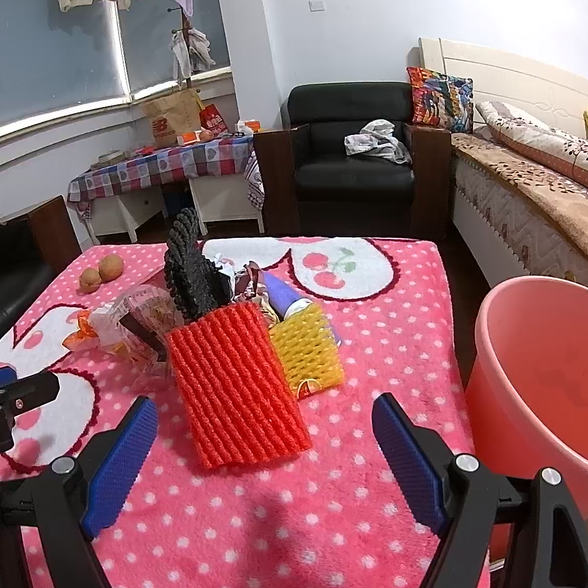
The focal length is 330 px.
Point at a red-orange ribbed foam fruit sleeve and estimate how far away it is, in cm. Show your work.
Location: (241, 406)
Edges: (205, 315), (260, 462)
Size in the image = sqrt((260 - 205)**2 + (462 - 315)**2) = 157 px
Physical size ~ 8.9 cm
Distance from the camera = focal length * physical size / size in the image = 330 * 8.9 / 157 = 18.7 cm
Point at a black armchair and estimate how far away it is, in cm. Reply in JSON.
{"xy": [6, 263], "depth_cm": 102.6}
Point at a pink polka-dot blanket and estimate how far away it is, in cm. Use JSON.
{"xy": [311, 546], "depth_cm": 13.0}
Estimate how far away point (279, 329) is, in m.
0.21
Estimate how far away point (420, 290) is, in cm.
28.0
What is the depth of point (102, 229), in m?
1.97
